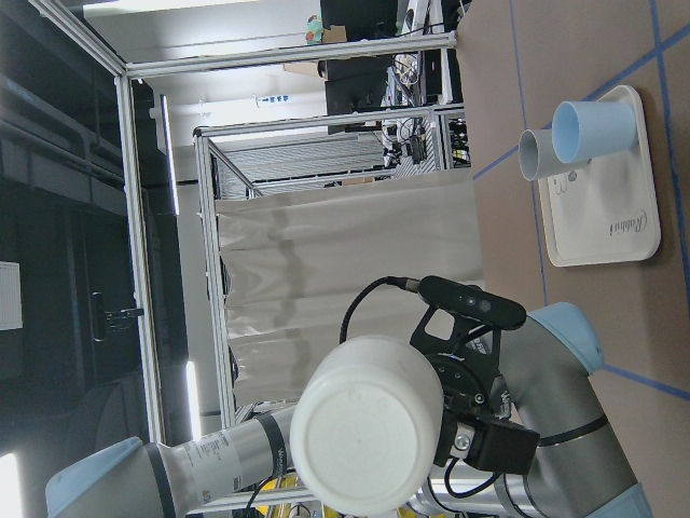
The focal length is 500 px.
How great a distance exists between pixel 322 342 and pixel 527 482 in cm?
149.5

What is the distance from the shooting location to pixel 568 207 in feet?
2.68

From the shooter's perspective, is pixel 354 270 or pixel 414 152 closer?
pixel 354 270

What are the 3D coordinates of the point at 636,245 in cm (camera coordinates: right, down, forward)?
(37.4, -1.5, 64.1)

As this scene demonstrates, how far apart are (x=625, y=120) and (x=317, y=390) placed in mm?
545

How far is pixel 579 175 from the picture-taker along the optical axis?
77.0 centimetres

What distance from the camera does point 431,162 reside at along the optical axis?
80.95 inches

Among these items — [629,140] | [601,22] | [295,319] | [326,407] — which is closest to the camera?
[326,407]

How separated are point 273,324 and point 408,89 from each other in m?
1.26

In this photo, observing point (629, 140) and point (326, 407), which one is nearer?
point (326, 407)

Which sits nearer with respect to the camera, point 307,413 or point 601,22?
point 307,413

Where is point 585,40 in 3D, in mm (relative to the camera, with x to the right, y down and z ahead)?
(344, -312, 714)

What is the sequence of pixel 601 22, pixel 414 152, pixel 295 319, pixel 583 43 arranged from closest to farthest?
pixel 601 22 → pixel 583 43 → pixel 295 319 → pixel 414 152

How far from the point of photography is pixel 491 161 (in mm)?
1189

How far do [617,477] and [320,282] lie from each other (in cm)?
156.6

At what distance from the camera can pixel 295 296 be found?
1.96 metres

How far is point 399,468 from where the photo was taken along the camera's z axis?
0.25 meters

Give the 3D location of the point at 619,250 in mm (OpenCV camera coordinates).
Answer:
(375, -9, 683)

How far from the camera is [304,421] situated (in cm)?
25.7

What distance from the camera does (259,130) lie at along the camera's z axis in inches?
78.91

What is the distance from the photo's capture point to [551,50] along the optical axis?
82.2cm

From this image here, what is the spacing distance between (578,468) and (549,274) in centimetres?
54.8

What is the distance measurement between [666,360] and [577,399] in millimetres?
242
